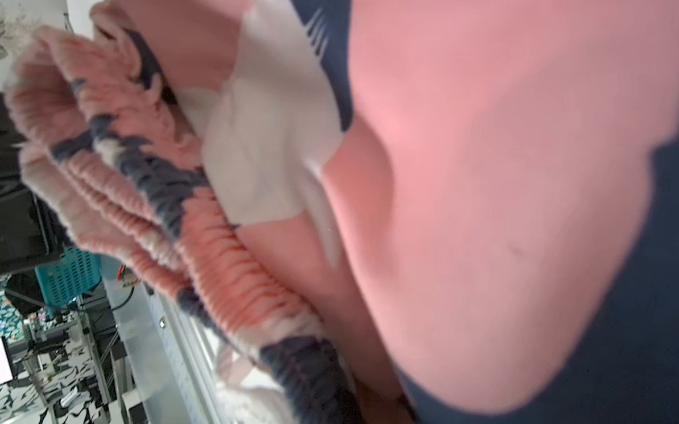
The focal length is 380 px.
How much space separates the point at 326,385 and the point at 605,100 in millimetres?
66

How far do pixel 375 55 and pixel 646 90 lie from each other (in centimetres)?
3.3

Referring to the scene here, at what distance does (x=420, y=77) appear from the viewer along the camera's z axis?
5.4 cm

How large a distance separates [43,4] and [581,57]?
2.189 ft

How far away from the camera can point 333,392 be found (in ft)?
0.265

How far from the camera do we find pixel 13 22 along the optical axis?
1.579ft

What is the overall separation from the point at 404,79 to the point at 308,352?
55 millimetres

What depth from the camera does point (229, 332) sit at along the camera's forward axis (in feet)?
0.263

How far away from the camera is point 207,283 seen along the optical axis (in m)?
0.081

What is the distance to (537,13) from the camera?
0.049 m

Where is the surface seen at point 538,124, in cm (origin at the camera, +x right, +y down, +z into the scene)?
(2.5, -1.0, 5.1)

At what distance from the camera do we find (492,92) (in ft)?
0.169

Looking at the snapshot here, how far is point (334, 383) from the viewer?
0.269 ft

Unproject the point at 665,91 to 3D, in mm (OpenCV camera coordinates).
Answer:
(38, -13, 48)

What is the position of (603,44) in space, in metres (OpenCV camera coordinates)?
(0.032, -0.019, 0.048)

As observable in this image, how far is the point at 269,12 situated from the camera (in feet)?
0.214

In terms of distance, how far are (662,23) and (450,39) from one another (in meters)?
0.023
